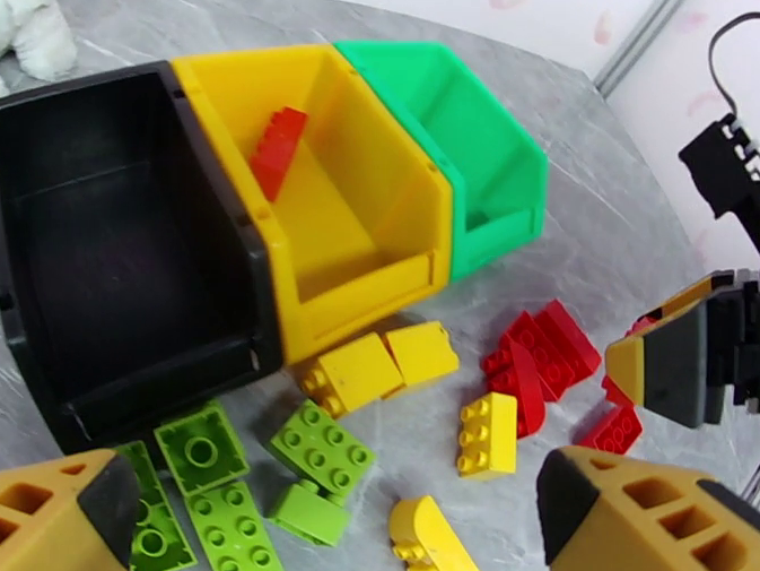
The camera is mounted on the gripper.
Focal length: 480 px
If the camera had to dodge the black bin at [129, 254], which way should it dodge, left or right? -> Right
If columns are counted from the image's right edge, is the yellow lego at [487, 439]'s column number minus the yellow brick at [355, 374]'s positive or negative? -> Negative
